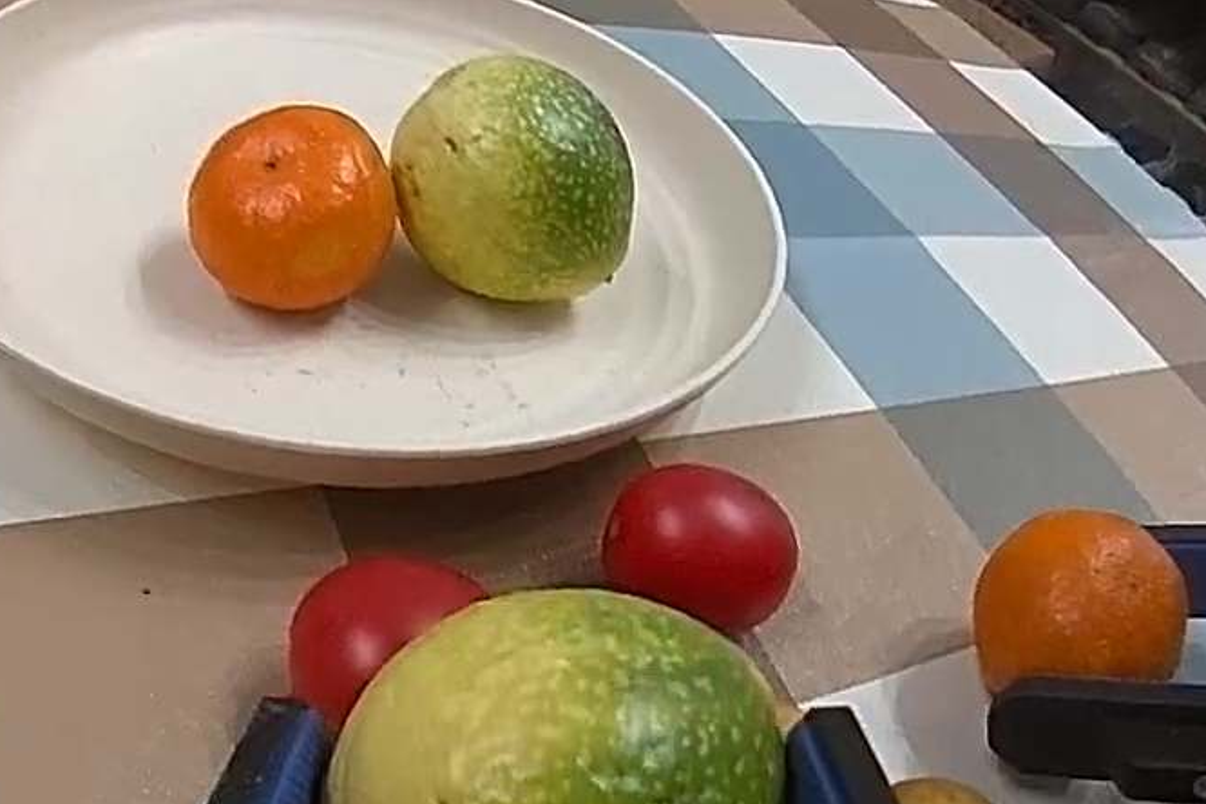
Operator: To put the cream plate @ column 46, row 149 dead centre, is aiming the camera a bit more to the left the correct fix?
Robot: yes
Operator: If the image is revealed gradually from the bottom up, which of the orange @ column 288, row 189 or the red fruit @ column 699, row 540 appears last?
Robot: the orange
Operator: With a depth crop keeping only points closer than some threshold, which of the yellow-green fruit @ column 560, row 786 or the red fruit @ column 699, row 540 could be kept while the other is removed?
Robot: the yellow-green fruit
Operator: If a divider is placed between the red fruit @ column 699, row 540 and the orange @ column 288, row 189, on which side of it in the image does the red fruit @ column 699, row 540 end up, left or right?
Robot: right
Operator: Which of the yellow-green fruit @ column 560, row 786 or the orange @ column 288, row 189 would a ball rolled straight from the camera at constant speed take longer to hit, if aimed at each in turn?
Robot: the orange
